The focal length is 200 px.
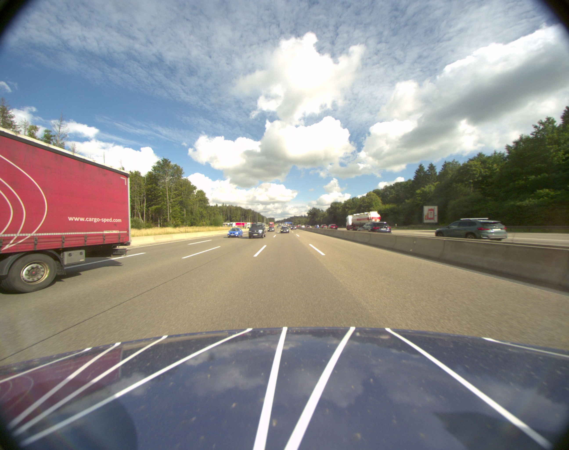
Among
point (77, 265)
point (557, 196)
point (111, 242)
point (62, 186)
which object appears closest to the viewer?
point (62, 186)

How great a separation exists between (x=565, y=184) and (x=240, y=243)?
156 ft

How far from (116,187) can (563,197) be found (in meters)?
45.2

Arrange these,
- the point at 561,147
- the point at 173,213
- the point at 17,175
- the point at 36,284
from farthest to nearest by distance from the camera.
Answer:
1. the point at 173,213
2. the point at 561,147
3. the point at 36,284
4. the point at 17,175

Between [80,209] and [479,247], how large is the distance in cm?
1292

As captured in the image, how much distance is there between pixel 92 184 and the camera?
6724 millimetres

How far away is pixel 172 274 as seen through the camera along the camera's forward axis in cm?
730

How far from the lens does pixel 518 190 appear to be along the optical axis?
3461cm

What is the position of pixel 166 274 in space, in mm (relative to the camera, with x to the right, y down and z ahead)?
(-4352, 1739, 7285)

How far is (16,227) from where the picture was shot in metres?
4.79

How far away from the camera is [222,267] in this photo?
8.32 metres

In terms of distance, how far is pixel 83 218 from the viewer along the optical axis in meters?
6.39

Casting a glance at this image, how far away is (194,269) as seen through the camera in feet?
26.7

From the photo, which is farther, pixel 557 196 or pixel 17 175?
pixel 557 196

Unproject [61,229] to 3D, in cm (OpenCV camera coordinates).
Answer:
(-645, 8, 574)

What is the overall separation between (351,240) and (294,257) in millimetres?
9840

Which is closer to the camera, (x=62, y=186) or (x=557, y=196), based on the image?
(x=62, y=186)

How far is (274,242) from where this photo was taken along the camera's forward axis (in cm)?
1989

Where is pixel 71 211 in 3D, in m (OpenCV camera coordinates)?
(-6.48, -0.47, 6.06)

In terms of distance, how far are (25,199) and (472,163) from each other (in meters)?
68.5

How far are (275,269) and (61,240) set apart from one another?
21.2 feet

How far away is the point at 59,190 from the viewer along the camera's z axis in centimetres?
576

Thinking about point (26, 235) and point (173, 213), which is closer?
point (26, 235)
